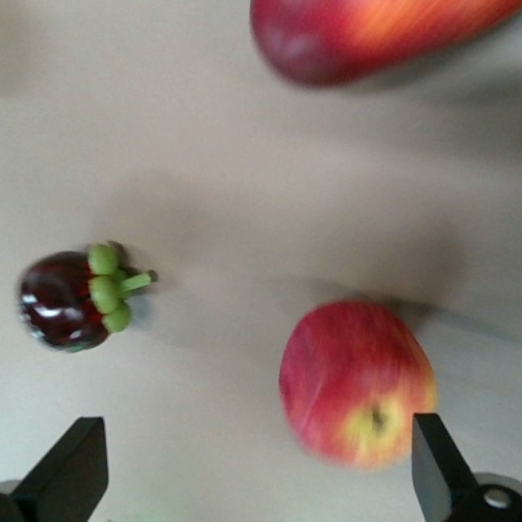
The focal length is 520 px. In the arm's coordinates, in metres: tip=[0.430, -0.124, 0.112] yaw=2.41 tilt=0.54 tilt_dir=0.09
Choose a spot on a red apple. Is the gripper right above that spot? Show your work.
Red apple: pixel (358, 380)
Where the gripper would land: (361, 255)
Offset right in the image ≈ 0.016 m
Offset up in the image ≈ -0.024 m
Image right, in the arm's axes = (cos(yaw), sin(yaw)) = (cos(2.41), sin(2.41)) = (-0.744, 0.668)
Image up, in the arm's axes = (-sin(yaw), cos(yaw)) = (-0.668, -0.744)
Move = offset right × image right + offset up × image up = 0.016 × (-0.744, 0.668) + (-0.024) × (-0.668, -0.744) = (0.004, 0.029) m
Goal = tip + move = (0.430, -0.124) + (0.004, 0.029) = (0.434, -0.095) m
Length of the move = √(0.004² + 0.029²) = 0.029 m
Lined up (within 0.02 m)? 0.029 ≥ 0.02, so no
